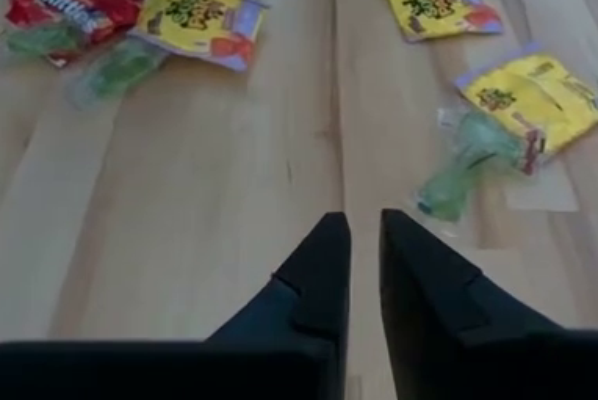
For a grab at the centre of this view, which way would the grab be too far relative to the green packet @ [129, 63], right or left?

Right

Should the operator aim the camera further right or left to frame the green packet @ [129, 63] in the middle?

Left

